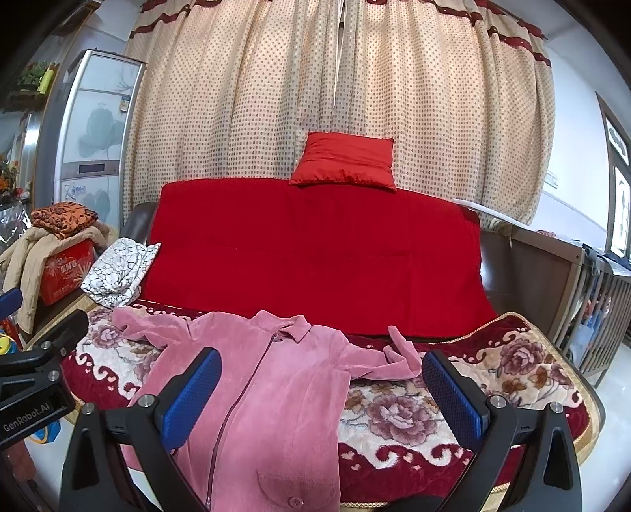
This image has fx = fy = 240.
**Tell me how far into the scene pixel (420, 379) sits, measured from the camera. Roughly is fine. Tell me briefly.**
Pixel (420, 379) sits about 20 in away.

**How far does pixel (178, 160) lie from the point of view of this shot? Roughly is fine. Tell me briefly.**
It's roughly 40 in from the lens.

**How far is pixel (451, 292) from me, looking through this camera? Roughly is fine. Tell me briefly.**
It's 30 in away.

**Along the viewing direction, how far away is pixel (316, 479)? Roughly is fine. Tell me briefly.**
I'd estimate 11 in.

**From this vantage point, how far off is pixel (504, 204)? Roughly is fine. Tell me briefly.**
It's about 40 in away.

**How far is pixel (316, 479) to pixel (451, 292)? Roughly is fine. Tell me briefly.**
roughly 28 in

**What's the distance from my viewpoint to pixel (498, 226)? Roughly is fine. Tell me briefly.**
It's about 38 in away.

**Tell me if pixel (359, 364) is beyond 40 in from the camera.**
No

